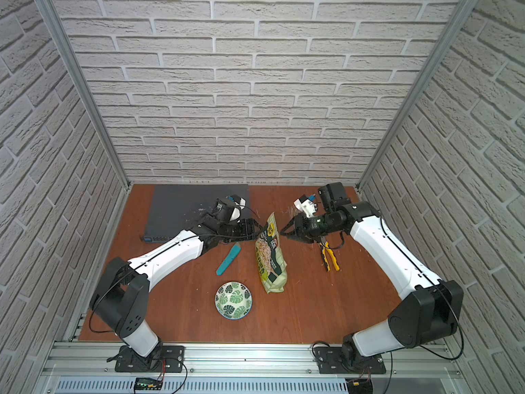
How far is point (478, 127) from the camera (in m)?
0.67
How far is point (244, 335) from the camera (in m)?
0.81
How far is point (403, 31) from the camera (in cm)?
77.0
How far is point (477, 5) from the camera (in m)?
0.69
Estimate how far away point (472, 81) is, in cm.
68.7
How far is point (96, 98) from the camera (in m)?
0.94
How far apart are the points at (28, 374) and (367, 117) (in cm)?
141.5
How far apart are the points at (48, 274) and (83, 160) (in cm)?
41.2
